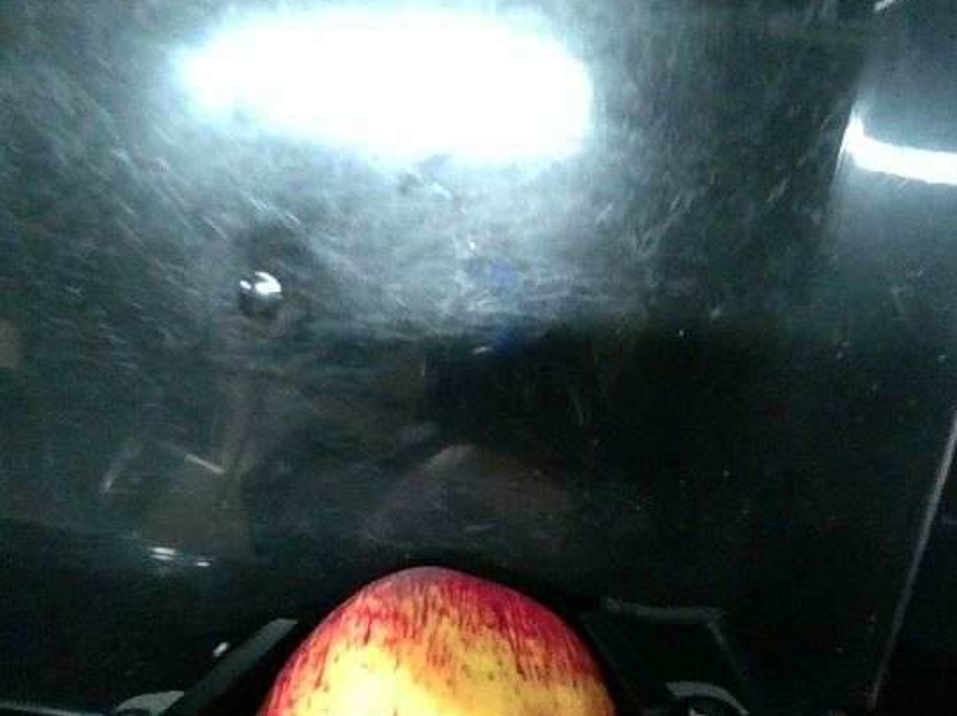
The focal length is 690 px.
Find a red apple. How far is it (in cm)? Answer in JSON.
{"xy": [430, 704], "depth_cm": 10.6}
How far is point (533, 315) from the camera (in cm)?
14.1
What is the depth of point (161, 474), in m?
0.15
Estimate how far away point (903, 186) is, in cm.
13.2
